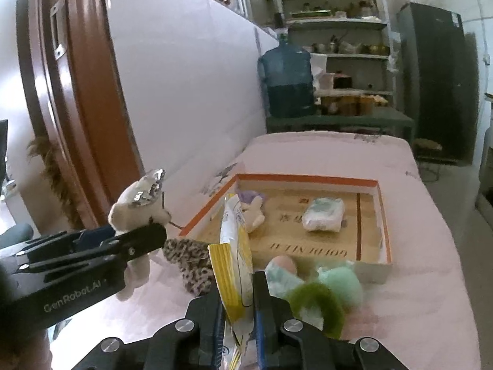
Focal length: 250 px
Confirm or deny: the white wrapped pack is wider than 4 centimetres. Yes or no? yes
